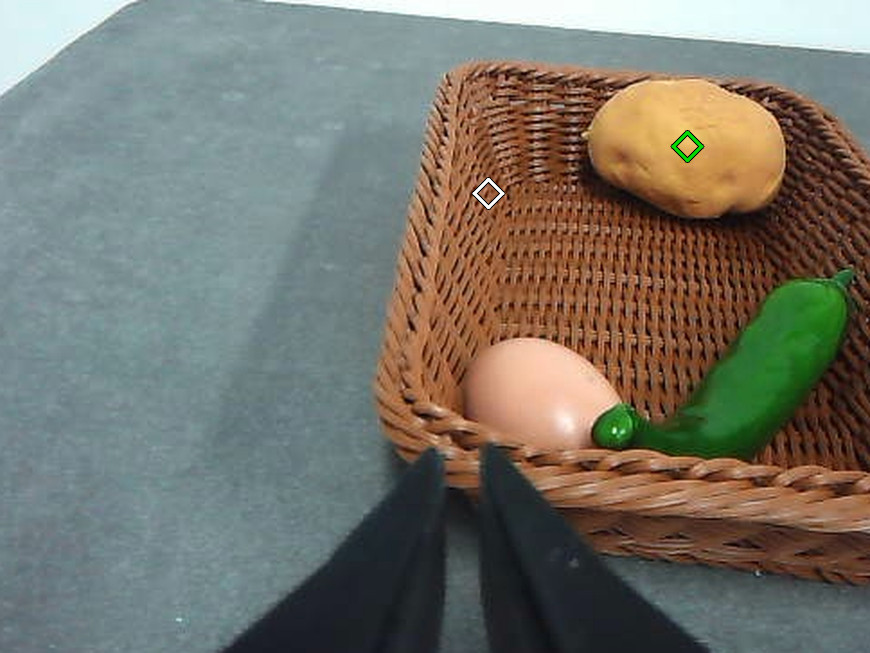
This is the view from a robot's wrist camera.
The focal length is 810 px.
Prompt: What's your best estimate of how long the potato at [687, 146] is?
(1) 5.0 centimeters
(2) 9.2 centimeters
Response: (2)

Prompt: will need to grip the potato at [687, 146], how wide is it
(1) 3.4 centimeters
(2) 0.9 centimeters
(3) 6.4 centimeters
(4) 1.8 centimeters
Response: (3)

